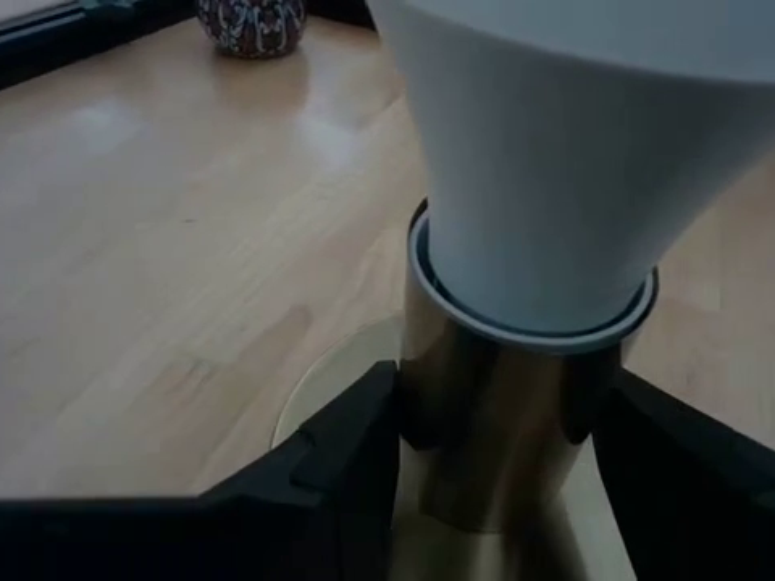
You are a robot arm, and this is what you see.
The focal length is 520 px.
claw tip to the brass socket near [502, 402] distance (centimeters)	3.1
